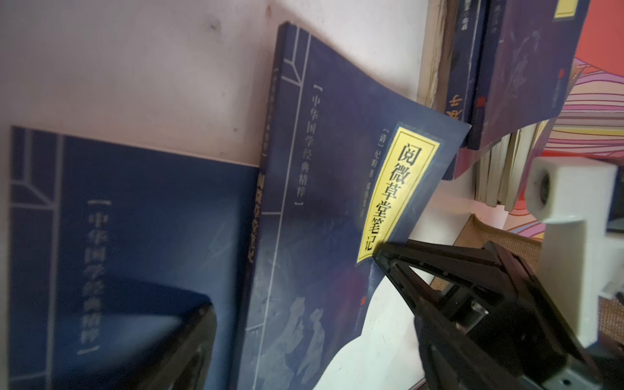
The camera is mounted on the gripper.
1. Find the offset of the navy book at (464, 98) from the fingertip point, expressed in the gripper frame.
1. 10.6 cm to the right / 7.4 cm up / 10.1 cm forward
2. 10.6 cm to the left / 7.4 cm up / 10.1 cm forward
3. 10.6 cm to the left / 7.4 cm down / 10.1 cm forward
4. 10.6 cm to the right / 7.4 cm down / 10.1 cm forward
1. 10.6 cm to the right / 7.4 cm up / 10.1 cm forward
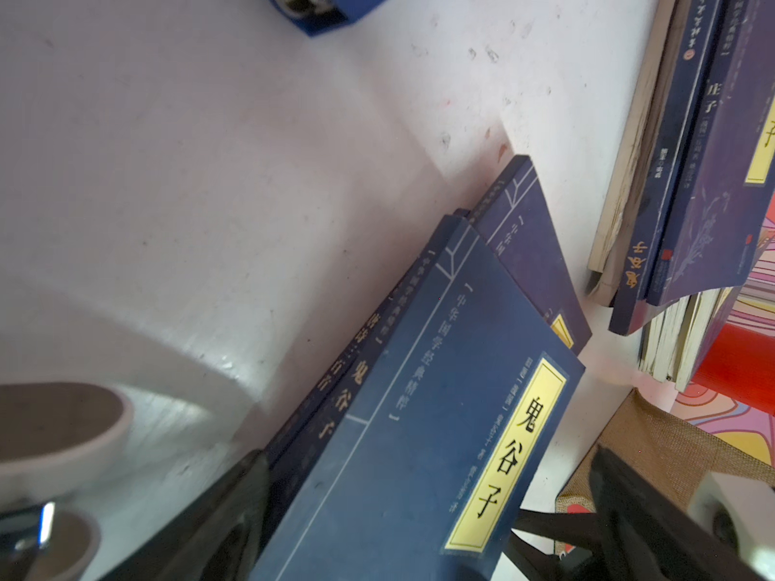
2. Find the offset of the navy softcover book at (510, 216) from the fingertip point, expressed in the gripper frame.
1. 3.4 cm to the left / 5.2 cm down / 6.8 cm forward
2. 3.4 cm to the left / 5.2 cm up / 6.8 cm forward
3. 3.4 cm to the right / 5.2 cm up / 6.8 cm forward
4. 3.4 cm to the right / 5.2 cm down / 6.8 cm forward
3. 3.4 cm to the right / 5.2 cm up / 6.8 cm forward
